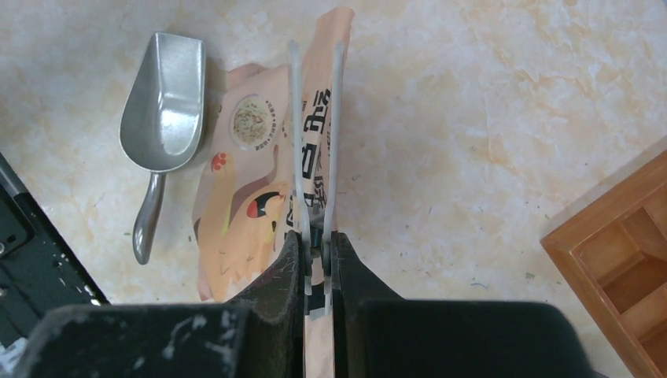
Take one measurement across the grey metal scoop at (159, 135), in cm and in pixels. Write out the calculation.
True span ≈ 22.2 cm
Edges: (135, 256), (179, 36)
Apparent span = √((179 − 135)² + (256 − 36)²) = 224 px
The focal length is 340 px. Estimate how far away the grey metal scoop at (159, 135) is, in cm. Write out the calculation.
Depth = focal length × true span ÷ apparent span = 340 × 22.2 ÷ 224 = 33.7 cm
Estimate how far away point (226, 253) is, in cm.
28.5
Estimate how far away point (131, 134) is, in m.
0.34
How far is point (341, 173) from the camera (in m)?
0.38
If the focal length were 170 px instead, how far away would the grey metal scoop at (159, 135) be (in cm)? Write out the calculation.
Depth = focal length × true span ÷ apparent span = 170 × 22.2 ÷ 224 = 16.8 cm
